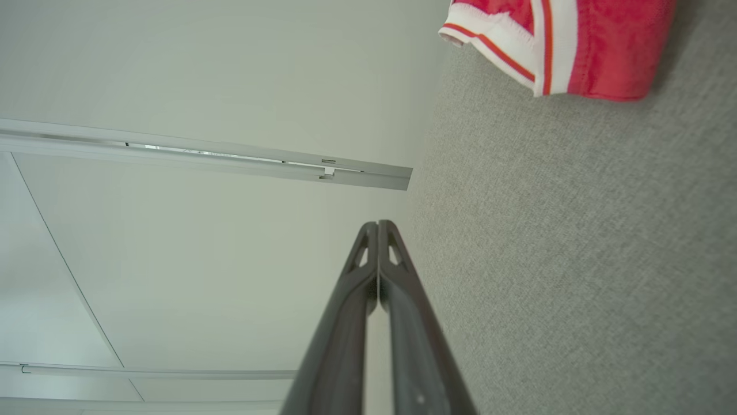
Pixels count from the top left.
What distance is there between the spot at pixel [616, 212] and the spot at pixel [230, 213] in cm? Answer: Roughly 86.0 centimetres.
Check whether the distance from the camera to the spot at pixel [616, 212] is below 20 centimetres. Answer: Yes.
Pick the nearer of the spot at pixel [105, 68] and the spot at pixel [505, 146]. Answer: The spot at pixel [505, 146].
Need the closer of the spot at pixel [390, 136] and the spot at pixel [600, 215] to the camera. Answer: The spot at pixel [600, 215].
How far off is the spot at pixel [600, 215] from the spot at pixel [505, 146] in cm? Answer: Roughly 8.8 centimetres.
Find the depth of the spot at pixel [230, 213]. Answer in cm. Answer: Roughly 81.7 centimetres.
